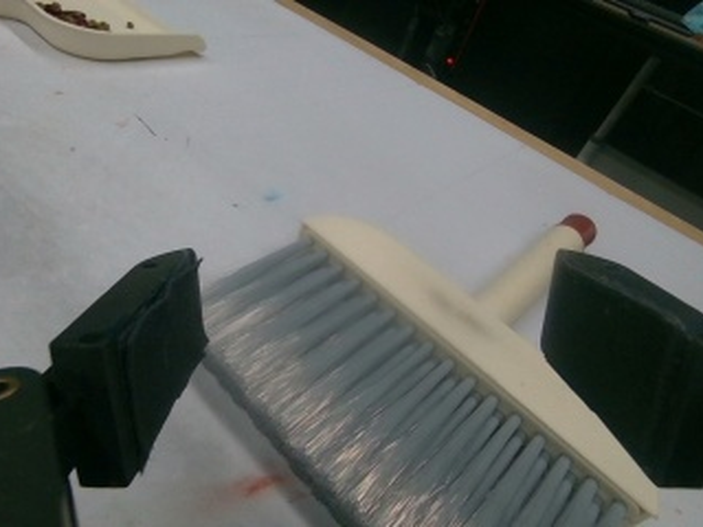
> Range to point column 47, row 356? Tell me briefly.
Approximately 149 millimeters.
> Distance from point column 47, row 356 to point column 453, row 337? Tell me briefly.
Looks like 138 millimeters.
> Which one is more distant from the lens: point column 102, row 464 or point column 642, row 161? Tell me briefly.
Point column 642, row 161 lies farther out.
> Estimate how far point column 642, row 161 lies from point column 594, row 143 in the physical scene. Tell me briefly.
Just about 150 millimeters.
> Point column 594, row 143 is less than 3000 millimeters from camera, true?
yes
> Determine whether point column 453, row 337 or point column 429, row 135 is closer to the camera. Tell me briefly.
The closer one is point column 453, row 337.
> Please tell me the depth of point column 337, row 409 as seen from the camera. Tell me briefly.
Maybe 149 millimeters.
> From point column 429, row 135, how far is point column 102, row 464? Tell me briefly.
Straight line: 353 millimeters.
